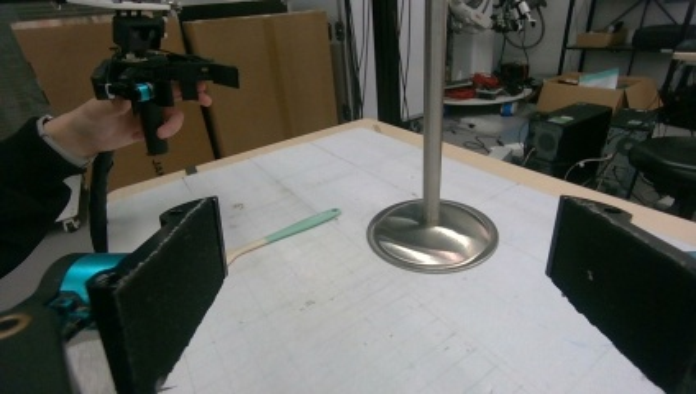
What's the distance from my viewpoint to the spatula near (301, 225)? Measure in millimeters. The depth is 453 mm.
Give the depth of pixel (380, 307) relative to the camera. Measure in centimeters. Estimated at 31.9 cm.
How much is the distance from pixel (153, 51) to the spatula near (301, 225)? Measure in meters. ~0.253 m
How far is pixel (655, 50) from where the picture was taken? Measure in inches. 103.0 in, roughly.
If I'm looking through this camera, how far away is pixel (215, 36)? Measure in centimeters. About 166.4 cm from the camera.
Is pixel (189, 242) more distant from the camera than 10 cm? no
